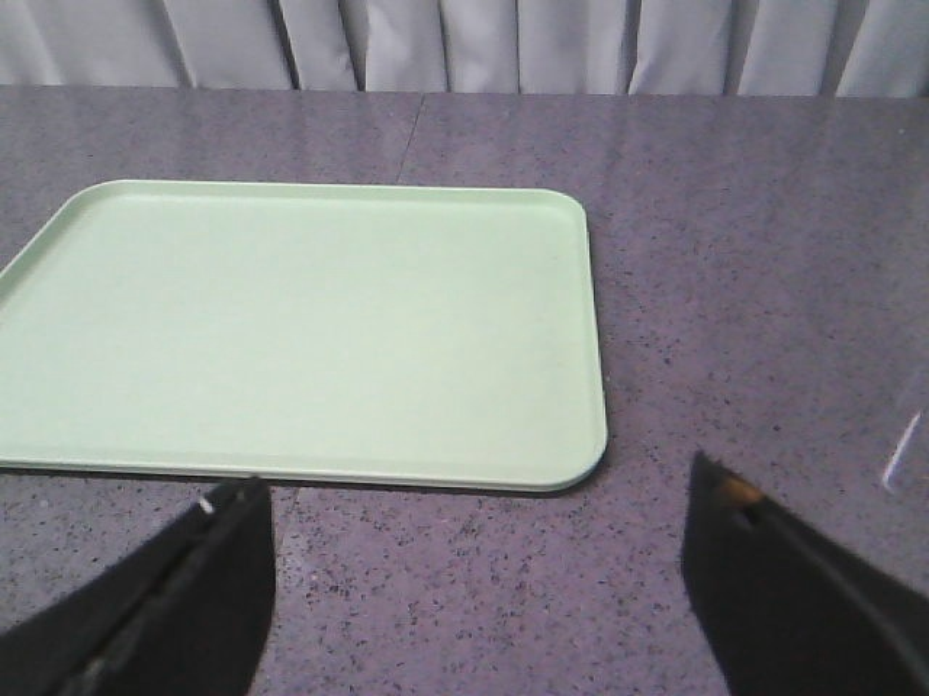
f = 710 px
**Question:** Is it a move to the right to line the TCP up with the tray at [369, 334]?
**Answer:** No.

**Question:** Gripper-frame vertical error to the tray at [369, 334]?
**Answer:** The up/down offset of the tray at [369, 334] from the tool axis, in the end effector's frame, is 79mm down.

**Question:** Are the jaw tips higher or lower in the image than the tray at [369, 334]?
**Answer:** The jaw tips are lower in the image.

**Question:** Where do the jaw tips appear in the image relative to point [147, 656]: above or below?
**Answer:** In the image, the jaw tips are above point [147, 656].

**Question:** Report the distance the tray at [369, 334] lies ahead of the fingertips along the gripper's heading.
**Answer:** Along the tool axis, the tray at [369, 334] sits beyond the tool tip by 296mm.

